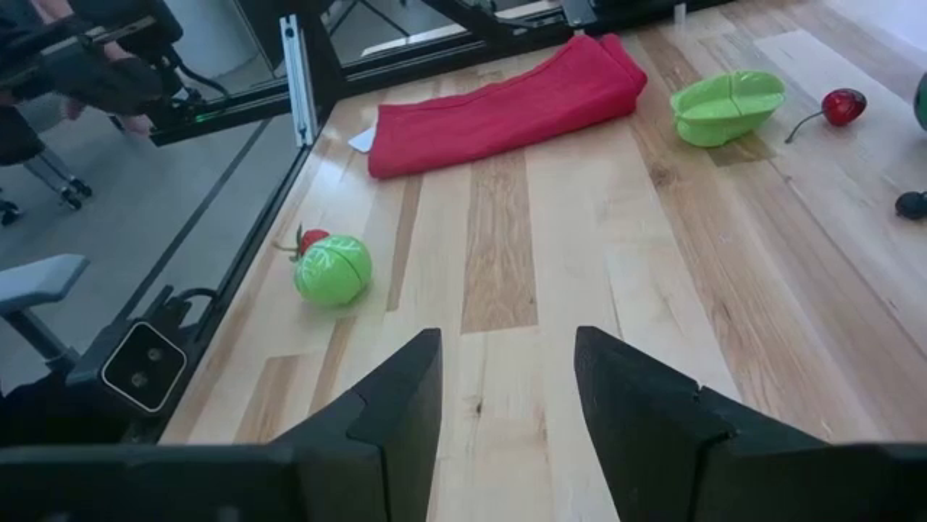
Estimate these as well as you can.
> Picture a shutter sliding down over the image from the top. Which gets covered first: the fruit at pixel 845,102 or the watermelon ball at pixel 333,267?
The fruit.
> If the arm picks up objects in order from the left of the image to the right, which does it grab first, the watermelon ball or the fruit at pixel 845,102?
The watermelon ball.
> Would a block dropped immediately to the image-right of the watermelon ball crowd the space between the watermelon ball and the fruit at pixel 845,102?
Yes.
